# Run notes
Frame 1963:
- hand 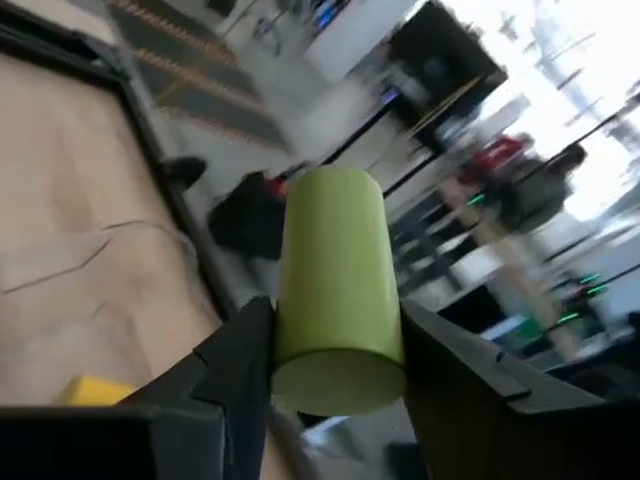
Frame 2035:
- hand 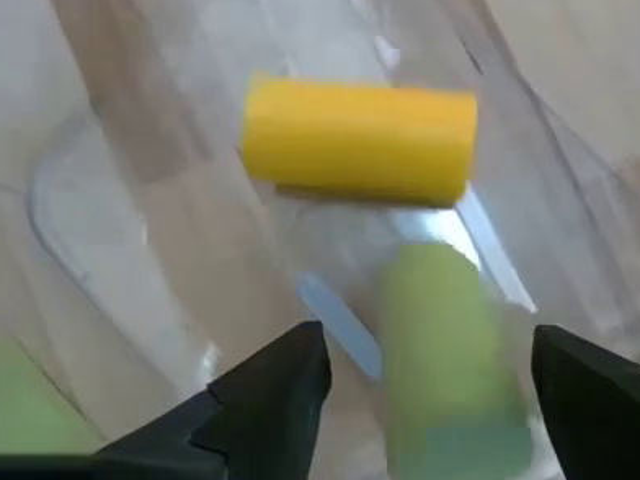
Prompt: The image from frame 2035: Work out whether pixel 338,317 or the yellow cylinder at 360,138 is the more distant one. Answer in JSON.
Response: {"value": "pixel 338,317"}

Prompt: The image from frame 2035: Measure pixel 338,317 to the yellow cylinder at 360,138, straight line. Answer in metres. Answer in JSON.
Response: {"value_m": 0.06}

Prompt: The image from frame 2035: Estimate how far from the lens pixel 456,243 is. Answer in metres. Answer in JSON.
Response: {"value_m": 0.17}

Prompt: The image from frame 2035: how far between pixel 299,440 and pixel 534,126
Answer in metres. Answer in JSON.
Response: {"value_m": 0.13}

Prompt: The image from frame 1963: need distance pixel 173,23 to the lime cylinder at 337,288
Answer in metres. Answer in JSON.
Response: {"value_m": 3.92}

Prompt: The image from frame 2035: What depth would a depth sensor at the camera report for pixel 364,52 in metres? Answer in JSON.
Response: {"value_m": 0.18}

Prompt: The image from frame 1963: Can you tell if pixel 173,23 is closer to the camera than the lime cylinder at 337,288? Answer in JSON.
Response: {"value": false}

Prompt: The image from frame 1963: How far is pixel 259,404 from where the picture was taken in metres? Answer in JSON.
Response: {"value_m": 0.08}

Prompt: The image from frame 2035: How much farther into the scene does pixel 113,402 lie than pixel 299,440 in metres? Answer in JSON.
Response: {"value_m": 0.10}

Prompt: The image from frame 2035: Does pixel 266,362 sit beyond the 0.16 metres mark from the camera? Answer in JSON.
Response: {"value": false}

